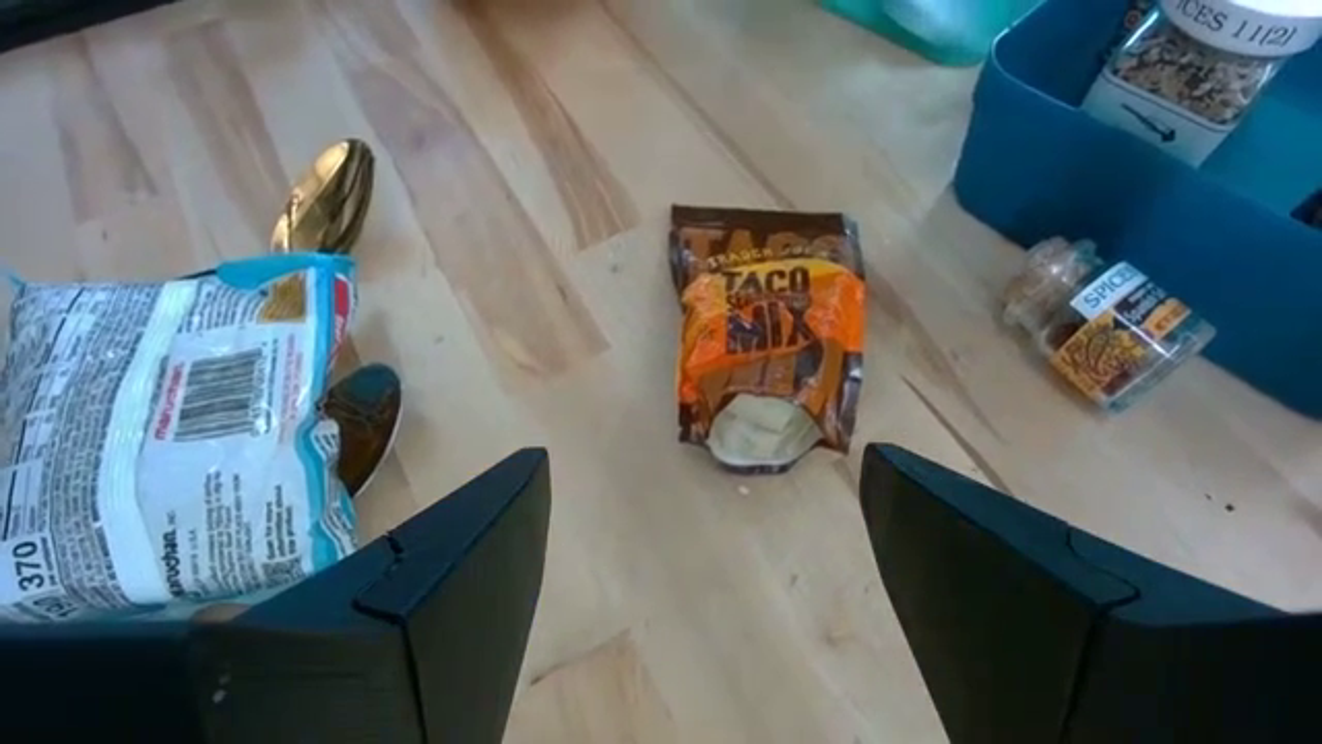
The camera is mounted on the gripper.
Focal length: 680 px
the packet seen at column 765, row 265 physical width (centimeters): 6.3
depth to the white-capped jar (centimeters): 20.1
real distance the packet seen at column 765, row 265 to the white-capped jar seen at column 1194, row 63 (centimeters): 14.7
